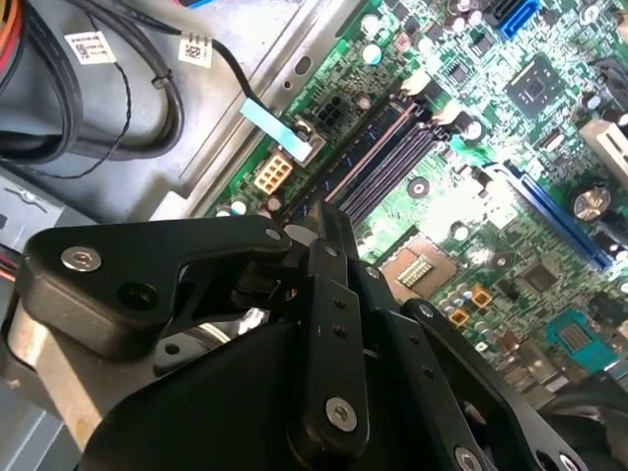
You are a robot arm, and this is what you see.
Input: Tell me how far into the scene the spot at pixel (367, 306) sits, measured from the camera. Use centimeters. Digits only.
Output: 10.6
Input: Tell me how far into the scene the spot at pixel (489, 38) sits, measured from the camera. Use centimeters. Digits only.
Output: 17.6
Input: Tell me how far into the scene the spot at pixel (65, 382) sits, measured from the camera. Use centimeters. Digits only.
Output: 6.3
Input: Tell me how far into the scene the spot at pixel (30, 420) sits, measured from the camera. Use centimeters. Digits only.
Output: 12.2
